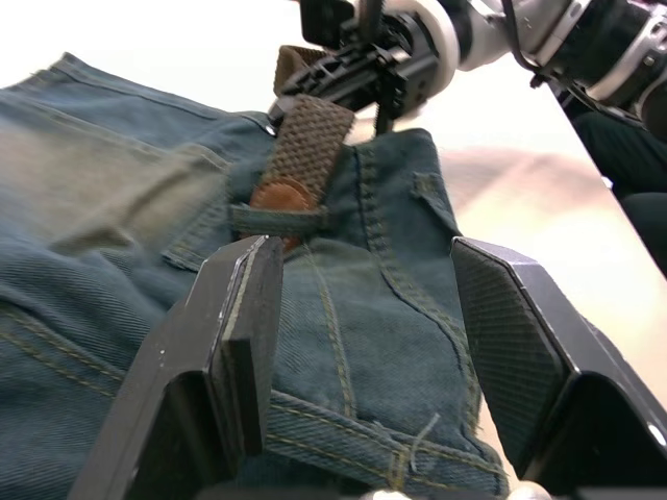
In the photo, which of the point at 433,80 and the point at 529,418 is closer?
the point at 529,418

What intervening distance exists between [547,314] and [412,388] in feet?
0.329

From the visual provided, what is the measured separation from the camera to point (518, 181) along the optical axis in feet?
1.076

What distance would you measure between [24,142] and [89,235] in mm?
105

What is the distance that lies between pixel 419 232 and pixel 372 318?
74mm

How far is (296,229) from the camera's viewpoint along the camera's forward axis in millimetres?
223

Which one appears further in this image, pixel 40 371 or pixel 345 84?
pixel 345 84

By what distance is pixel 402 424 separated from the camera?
0.137 meters

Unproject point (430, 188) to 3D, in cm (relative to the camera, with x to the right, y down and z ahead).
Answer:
(5.9, -3.6, 24.7)

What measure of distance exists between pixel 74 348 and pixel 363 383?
9.9cm

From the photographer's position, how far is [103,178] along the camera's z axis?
0.243 m

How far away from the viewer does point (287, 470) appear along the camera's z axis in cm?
12.1

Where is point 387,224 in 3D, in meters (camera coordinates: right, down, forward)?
(0.032, -0.014, 0.238)

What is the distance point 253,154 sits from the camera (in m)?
0.288

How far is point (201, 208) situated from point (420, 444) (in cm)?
17.2

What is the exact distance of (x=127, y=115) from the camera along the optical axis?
30.3 centimetres

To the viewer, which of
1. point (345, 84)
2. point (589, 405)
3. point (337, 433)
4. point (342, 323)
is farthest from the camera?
point (345, 84)

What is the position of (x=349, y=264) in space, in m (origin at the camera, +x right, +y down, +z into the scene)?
(0.009, 0.008, 0.217)

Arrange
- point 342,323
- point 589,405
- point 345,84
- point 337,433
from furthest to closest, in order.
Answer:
point 345,84
point 342,323
point 337,433
point 589,405

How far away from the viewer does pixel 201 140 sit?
287 millimetres

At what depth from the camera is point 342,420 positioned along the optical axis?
0.414 feet

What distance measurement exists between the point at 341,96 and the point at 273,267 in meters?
0.183

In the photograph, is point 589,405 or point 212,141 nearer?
point 589,405
